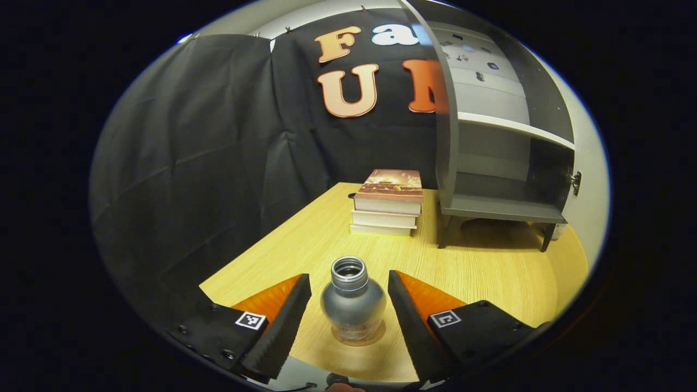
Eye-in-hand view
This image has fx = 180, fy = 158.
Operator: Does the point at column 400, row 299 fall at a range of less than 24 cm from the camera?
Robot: Yes.
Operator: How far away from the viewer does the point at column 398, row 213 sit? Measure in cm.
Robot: About 42.2 cm.
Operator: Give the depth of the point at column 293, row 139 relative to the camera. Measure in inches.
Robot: About 33.9 in.
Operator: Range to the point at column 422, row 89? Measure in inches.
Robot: About 21.2 in.
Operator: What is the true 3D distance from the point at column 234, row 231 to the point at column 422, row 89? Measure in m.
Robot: About 1.107 m.
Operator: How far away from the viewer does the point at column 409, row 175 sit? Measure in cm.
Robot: About 54.7 cm.
